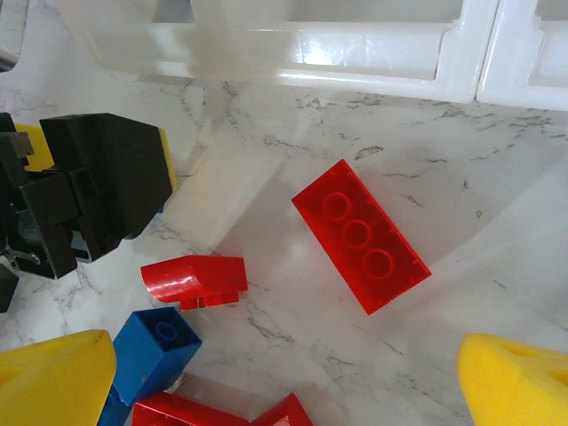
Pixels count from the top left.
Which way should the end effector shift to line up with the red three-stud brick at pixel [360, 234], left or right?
Going by the photo, right.
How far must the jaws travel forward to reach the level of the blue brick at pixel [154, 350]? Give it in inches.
Around 2.6 inches to go.
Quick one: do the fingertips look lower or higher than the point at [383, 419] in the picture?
In the picture, the fingertips appear higher than the point at [383, 419].
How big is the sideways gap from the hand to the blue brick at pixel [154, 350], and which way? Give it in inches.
Just about 2.7 inches left.
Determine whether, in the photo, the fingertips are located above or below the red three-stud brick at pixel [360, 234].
The fingertips appear below the red three-stud brick at pixel [360, 234] in the photo.
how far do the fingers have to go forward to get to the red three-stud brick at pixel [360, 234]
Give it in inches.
2.8 inches in the pointing direction.
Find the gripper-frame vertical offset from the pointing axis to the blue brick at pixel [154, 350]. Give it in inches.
You'd move 2.6 inches down.
